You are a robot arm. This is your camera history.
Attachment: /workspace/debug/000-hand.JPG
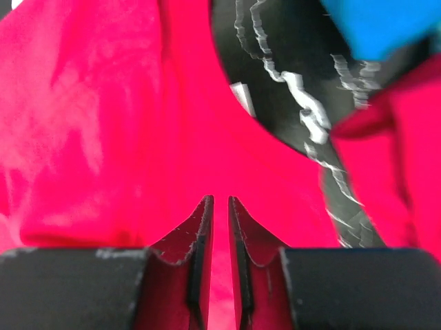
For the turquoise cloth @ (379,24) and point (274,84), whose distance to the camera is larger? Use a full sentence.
Ranking the turquoise cloth @ (379,24) and point (274,84) by depth, the farther comes out as point (274,84).
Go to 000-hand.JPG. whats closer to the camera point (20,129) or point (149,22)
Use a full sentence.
Depth-wise, of point (20,129) and point (149,22), the nearer is point (149,22).
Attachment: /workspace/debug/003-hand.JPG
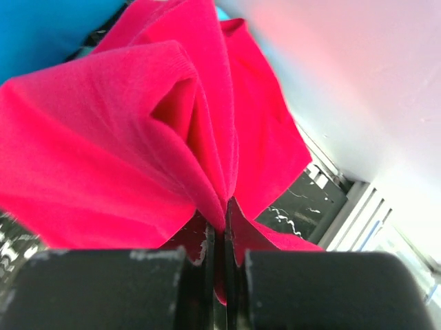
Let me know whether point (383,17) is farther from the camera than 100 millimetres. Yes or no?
Yes.
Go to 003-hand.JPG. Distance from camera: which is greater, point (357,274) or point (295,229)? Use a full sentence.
From the camera's viewpoint, the farther of point (357,274) and point (295,229) is point (295,229).
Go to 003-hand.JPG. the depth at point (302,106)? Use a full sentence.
Point (302,106) has a depth from the camera of 373 millimetres.
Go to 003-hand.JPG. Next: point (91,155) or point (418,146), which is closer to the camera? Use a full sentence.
When point (91,155) and point (418,146) are compared by distance to the camera, the closer is point (91,155).
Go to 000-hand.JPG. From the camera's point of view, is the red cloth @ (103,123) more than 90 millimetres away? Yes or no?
Yes.
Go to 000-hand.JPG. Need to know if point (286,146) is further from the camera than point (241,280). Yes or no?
Yes.
